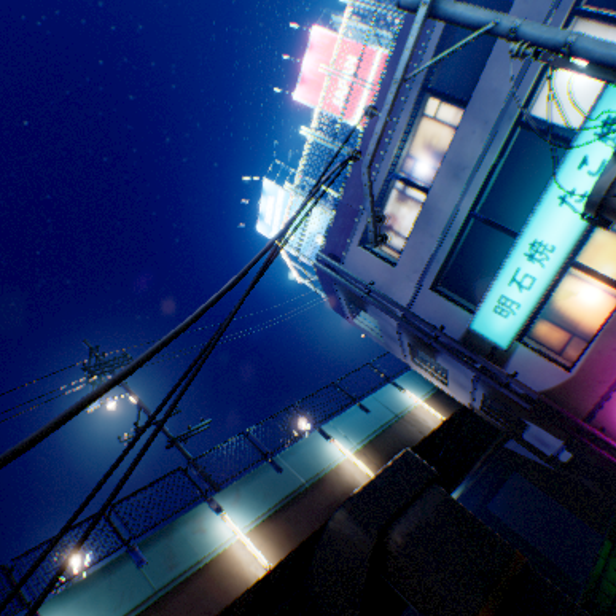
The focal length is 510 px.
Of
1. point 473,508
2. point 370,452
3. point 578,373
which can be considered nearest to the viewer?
point 578,373

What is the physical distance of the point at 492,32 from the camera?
532 cm

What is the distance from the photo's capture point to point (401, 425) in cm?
1987

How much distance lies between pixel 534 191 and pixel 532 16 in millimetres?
4471

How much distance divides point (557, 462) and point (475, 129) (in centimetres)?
1111

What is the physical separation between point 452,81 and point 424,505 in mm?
12799

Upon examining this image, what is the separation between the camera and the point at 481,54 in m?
15.1

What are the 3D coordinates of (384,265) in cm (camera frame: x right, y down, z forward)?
(257, -149, 1789)

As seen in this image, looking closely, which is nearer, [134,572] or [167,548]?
[134,572]

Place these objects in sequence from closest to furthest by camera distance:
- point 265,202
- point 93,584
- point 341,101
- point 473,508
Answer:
point 93,584, point 341,101, point 265,202, point 473,508

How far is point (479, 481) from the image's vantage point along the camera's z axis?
1920 inches

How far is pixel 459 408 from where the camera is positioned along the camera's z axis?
22.3 m

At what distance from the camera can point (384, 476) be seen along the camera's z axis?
1620 centimetres

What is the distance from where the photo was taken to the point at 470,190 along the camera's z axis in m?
15.5

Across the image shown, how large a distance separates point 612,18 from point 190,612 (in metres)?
17.1

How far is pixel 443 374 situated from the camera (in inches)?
792

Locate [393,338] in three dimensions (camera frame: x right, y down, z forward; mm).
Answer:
(3161, 1129, 19570)

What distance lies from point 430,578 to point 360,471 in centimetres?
396

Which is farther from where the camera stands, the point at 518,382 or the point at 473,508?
the point at 473,508

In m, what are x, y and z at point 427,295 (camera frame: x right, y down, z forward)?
(3.85, -0.43, 17.16)

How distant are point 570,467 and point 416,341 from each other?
6.51m

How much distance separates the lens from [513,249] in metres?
15.1
